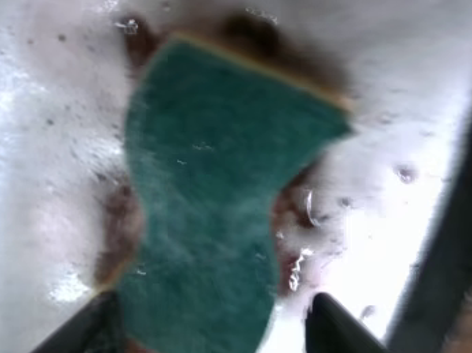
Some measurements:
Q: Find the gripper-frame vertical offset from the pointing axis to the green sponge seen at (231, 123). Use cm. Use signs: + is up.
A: +2.0
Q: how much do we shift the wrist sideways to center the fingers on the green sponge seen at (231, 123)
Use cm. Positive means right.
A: +0.6
